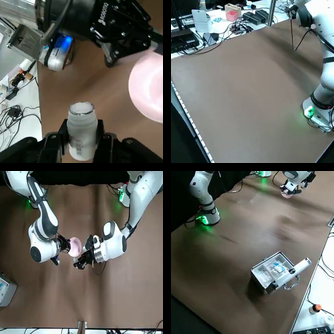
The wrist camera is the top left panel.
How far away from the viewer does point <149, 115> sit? 232 millimeters from the camera.
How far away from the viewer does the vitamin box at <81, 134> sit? 124 millimeters from the camera.
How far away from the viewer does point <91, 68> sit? 649 millimeters from the camera.
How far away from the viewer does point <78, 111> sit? 128 millimeters from the camera.
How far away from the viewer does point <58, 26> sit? 179 millimeters from the camera.
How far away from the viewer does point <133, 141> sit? 97 millimeters from the camera.
